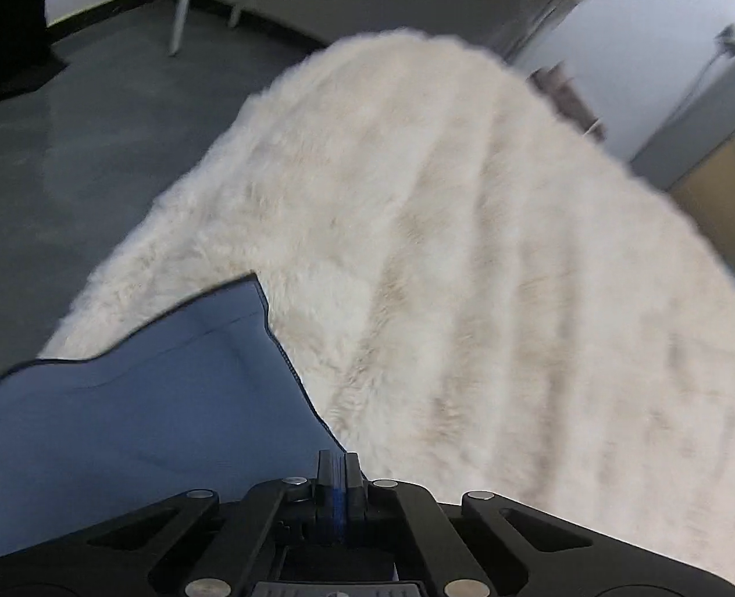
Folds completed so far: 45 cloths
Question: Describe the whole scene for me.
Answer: A fluffy cream-coloured covering with soft ridges fills much of the view, and a piece of blue fabric with a dark edge lies at the lower left. A black gripper shows along the bottom. Behind them are a dark grey floor and some blurry things in the background.

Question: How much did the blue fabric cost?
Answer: I can't tell its price from a photo.

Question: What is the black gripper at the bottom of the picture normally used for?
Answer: It is used for grasping and holding objects.

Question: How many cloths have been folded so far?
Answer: 45 cloths

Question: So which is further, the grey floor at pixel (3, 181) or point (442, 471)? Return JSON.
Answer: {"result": "grey floor at pixel (3, 181)"}

